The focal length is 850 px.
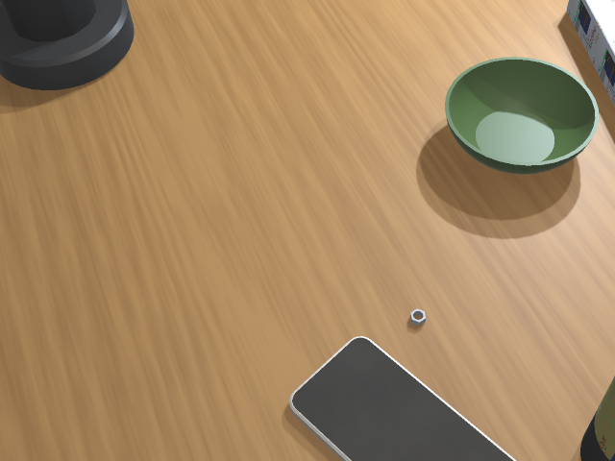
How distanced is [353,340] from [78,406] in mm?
188

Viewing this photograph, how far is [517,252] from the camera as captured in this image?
24.46 inches

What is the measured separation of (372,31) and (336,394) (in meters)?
0.366

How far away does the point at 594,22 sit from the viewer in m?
0.719

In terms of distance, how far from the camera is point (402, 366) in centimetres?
56.3

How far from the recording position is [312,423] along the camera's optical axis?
54.1 centimetres

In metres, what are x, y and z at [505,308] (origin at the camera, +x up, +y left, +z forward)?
(-0.055, -0.139, 0.593)

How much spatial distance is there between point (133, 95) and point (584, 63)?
393 mm

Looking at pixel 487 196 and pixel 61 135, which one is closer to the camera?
pixel 487 196

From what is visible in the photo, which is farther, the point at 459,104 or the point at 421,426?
the point at 459,104

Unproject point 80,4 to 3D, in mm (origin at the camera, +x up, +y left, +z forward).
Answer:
(193, 194, 726)

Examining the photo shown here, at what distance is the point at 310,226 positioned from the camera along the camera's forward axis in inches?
25.38

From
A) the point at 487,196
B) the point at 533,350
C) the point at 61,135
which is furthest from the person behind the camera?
the point at 61,135

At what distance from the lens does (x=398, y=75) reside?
0.738 meters

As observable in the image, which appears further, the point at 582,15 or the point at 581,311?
the point at 582,15

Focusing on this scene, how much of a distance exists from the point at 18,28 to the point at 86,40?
0.194 ft

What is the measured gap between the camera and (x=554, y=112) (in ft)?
2.260

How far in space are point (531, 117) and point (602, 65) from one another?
8.2cm

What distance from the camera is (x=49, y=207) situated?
0.668 m

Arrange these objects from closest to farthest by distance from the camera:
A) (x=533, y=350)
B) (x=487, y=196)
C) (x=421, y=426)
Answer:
(x=421, y=426) < (x=533, y=350) < (x=487, y=196)

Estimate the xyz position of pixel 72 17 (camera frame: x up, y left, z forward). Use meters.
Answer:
(0.182, 0.201, 0.726)

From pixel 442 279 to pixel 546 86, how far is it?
0.199 meters

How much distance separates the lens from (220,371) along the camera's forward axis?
0.575 metres
